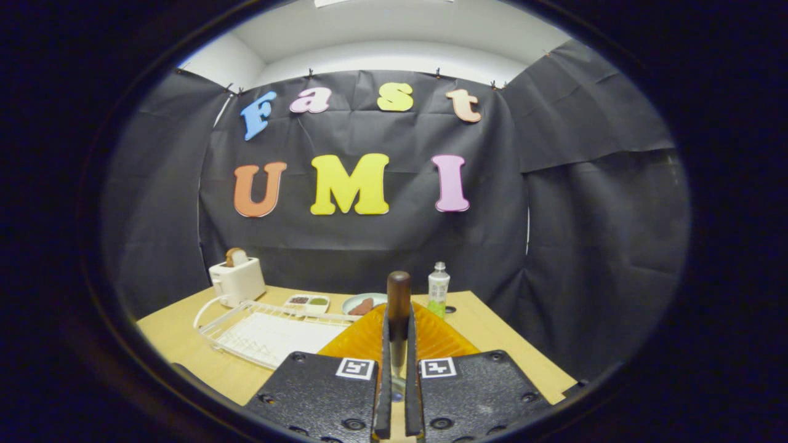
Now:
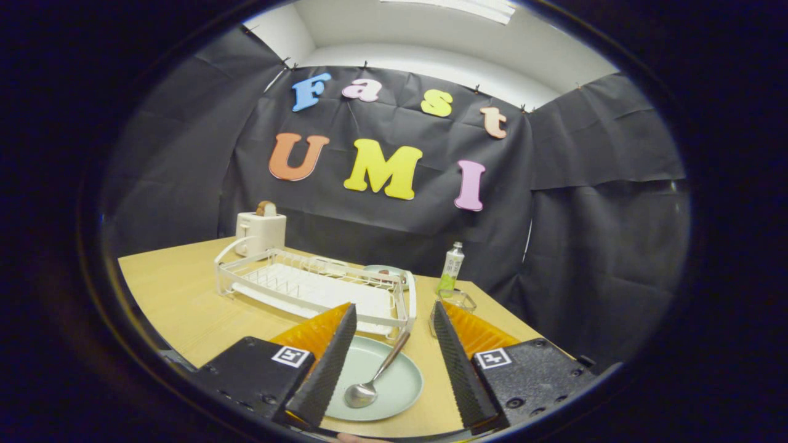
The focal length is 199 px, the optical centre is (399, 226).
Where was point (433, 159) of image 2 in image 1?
[403, 162]
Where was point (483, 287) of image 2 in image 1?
[483, 293]
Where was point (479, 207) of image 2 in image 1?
[465, 205]
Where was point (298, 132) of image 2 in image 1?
[255, 162]
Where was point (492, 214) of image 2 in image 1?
[482, 209]
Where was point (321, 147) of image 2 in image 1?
[279, 174]
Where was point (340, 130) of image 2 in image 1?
[295, 151]
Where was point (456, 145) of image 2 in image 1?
[426, 140]
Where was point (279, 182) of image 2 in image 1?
[248, 220]
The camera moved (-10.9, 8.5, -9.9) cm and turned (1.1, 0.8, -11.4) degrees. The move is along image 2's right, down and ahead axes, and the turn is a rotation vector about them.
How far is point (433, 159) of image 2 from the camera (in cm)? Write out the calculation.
Match in image 1: (403, 162)
Lens distortion: too large to triangulate
Estimated depth ≈ 94.2 cm
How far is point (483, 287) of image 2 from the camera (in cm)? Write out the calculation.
Match in image 1: (483, 293)
Lens distortion: too large to triangulate
Estimated depth ≈ 95.6 cm
